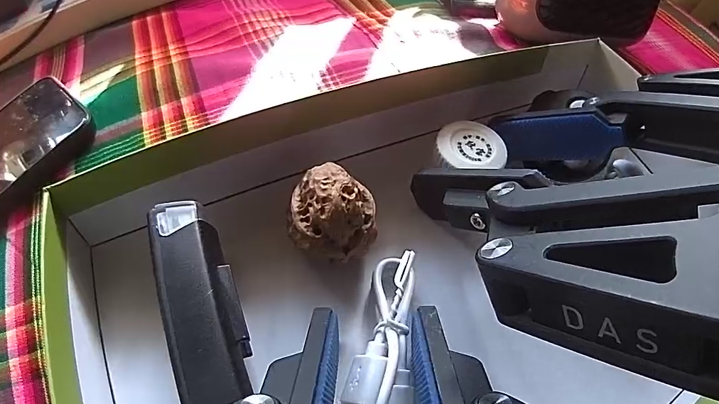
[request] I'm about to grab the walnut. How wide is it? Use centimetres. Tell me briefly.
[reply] Edge to edge, the walnut spans 2.6 centimeters.
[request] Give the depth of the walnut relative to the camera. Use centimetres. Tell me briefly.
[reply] The walnut is at a depth of 12.1 centimeters.
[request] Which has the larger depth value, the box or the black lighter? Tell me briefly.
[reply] Comparing the black lighter and the box, the more distant object is the box.
